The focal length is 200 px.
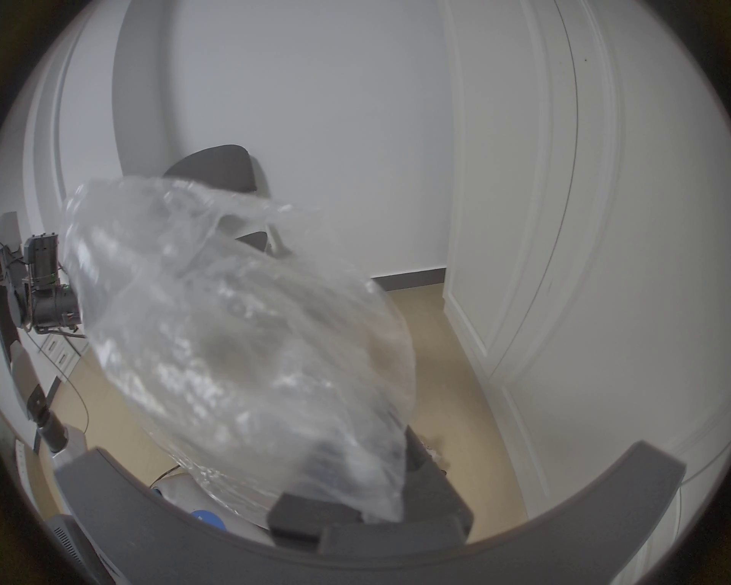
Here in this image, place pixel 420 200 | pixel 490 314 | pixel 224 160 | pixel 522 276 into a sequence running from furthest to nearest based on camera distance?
1. pixel 420 200
2. pixel 224 160
3. pixel 490 314
4. pixel 522 276

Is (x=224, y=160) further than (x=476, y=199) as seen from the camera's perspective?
Yes

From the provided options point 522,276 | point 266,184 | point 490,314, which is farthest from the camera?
point 266,184

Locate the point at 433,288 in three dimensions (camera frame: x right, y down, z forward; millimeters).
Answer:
(353, -28, 989)

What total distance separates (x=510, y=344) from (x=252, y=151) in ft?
3.349

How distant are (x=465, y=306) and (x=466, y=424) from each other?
368mm

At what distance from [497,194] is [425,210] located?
456 mm

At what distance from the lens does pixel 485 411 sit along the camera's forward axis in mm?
484

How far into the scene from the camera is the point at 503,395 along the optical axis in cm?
39.9

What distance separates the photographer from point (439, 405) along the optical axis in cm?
53.3

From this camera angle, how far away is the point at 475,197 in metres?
0.432

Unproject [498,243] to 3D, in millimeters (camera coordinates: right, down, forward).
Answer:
(300, -114, 383)

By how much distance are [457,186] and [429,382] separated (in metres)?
0.622

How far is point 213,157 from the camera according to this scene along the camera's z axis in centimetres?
49.8

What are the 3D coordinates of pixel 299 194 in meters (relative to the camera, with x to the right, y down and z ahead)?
(-0.258, -0.393, 0.700)

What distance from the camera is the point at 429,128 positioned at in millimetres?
576

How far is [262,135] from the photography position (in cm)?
54.3

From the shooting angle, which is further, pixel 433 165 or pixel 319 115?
pixel 433 165

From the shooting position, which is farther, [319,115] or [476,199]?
[319,115]

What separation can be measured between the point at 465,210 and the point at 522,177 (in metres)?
0.238

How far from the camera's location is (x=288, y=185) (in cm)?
67.3

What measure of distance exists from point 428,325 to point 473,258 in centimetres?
37.7

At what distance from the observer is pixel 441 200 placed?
755 mm
